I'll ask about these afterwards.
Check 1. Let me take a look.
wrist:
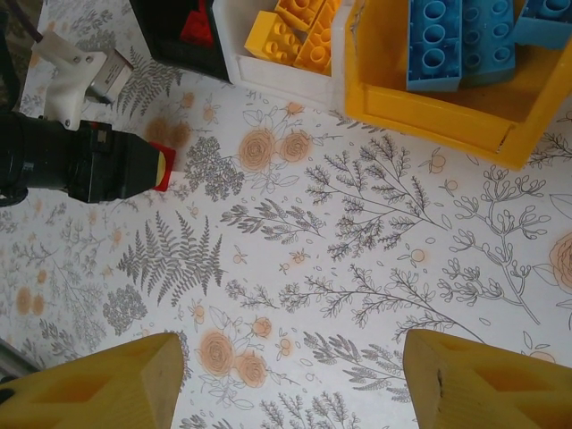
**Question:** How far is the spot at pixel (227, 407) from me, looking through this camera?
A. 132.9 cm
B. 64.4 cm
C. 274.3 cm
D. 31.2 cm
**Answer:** D. 31.2 cm

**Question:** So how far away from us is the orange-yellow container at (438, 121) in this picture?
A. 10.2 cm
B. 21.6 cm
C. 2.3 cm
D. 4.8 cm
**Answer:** B. 21.6 cm

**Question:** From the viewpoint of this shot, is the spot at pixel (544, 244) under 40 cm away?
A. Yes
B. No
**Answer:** A. Yes

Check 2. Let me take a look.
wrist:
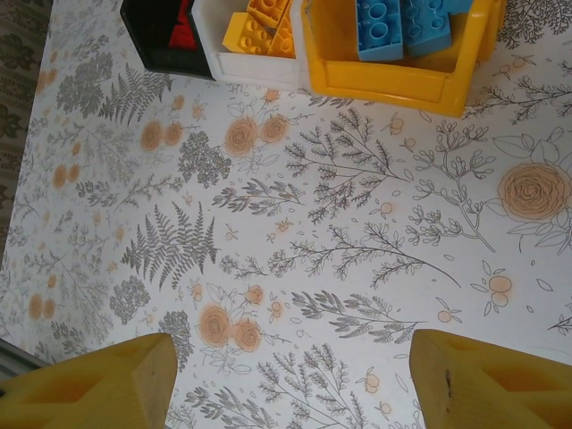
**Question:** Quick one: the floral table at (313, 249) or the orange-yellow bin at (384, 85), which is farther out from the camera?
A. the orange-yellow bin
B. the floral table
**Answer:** B. the floral table

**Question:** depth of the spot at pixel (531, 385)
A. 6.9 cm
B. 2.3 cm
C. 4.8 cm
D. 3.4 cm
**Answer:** A. 6.9 cm

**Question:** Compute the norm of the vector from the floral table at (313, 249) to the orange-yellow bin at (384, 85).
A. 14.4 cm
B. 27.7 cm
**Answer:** A. 14.4 cm

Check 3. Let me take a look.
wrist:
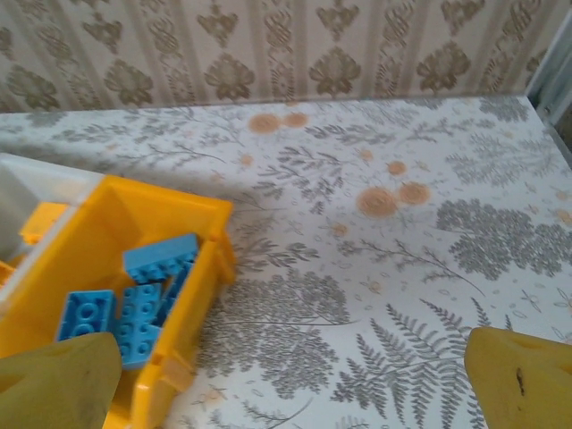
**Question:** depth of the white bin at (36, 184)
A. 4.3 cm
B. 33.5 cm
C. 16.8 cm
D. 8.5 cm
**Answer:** B. 33.5 cm

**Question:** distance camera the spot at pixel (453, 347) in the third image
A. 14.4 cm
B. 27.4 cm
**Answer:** B. 27.4 cm

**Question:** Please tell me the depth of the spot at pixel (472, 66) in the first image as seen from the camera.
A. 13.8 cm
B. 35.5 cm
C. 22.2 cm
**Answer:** C. 22.2 cm

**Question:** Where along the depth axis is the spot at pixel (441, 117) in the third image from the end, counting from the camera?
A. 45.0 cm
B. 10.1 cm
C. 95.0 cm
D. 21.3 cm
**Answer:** D. 21.3 cm

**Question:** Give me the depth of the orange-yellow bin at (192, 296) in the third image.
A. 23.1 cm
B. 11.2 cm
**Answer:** A. 23.1 cm

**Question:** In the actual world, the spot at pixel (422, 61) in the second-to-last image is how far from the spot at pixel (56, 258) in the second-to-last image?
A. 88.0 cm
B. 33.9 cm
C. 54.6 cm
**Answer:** C. 54.6 cm

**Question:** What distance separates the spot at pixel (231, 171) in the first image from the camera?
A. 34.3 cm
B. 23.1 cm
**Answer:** A. 34.3 cm

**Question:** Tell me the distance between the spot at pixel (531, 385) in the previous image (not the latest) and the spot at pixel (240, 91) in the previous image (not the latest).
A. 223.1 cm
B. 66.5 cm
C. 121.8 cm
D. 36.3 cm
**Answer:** D. 36.3 cm

